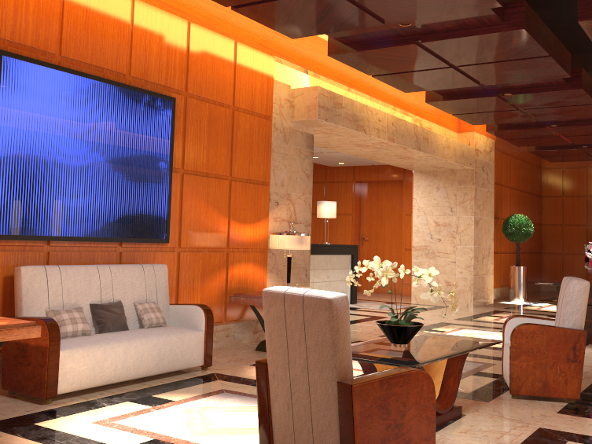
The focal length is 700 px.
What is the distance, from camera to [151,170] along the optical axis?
664 cm

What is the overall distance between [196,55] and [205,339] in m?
2.97

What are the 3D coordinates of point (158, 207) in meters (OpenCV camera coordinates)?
(-1.33, -0.15, 6.73)

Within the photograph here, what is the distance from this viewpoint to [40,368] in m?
4.90

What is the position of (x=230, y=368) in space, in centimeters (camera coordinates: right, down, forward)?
(-60, 135, 649)

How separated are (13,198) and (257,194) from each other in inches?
131

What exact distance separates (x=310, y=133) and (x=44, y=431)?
19.2 feet

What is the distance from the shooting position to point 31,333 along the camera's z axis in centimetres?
458

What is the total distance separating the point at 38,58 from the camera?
5588 millimetres

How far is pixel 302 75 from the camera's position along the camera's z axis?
909 cm

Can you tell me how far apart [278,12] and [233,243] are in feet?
8.87

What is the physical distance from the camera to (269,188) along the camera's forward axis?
8406mm

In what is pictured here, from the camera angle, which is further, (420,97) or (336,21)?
(420,97)

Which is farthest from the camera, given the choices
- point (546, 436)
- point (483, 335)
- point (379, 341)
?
point (483, 335)

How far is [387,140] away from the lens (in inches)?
413

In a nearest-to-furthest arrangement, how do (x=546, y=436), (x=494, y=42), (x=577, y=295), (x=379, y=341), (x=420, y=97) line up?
(x=546, y=436), (x=379, y=341), (x=577, y=295), (x=494, y=42), (x=420, y=97)

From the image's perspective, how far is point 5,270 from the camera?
17.7 ft

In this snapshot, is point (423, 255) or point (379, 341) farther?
point (423, 255)

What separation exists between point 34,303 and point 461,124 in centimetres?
1061

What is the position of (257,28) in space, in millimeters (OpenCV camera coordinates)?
(-460, -2309, 8200)

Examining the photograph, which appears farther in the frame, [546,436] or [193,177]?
[193,177]

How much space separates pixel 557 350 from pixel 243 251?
12.1 feet

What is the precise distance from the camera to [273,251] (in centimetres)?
859
